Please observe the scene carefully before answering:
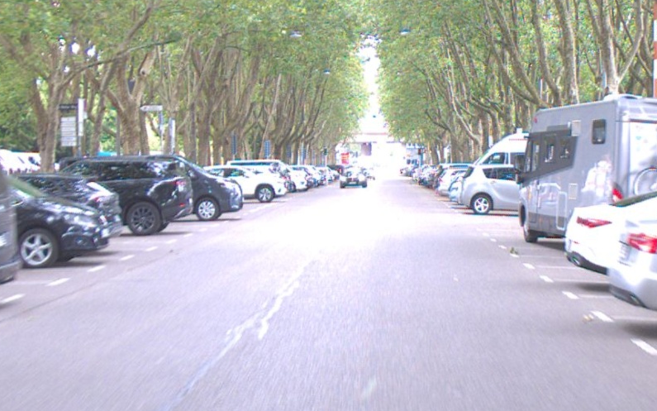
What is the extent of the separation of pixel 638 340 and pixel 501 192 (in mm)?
31209

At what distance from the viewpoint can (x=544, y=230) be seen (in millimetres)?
27271

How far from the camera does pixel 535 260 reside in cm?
2295

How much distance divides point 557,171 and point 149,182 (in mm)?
10738

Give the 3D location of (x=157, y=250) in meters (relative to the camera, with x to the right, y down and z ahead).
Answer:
(-3.44, 0.85, 27.35)

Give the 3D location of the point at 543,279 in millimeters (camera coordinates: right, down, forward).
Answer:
(3147, 1023, 19416)

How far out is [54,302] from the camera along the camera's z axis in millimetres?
16665

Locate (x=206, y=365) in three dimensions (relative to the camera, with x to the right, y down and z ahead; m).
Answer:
(-0.95, 1.19, 10.55)

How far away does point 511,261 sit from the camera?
22.6 meters

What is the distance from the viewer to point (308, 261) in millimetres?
22419

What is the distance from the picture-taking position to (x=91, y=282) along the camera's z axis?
19.4m

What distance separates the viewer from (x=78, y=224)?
22644mm

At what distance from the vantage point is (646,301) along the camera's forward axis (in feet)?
40.6

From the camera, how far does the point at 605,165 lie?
23.7m
